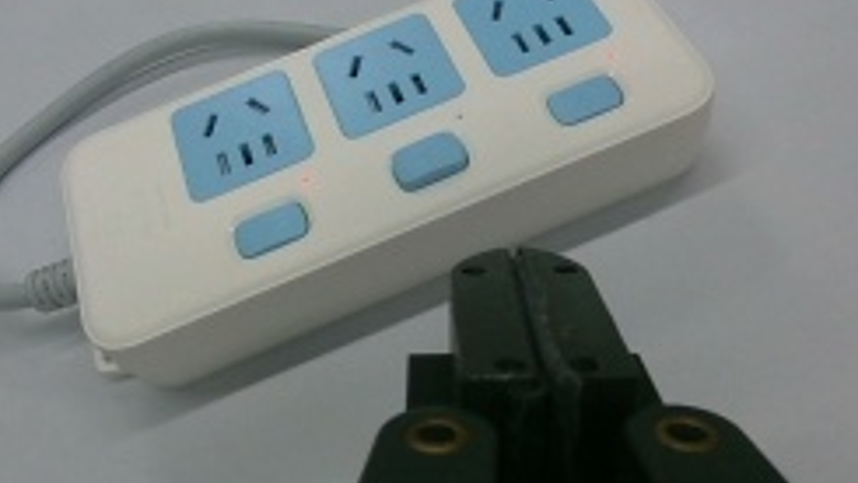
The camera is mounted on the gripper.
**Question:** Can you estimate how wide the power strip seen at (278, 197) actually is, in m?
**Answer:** 0.072 meters

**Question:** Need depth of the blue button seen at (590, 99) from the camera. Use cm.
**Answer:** 19.0 centimeters

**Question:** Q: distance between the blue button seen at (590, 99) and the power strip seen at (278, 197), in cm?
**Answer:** 8.2 centimeters

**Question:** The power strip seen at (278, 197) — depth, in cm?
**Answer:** 18.9 centimeters

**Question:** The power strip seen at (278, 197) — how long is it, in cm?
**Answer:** 16.5 centimeters

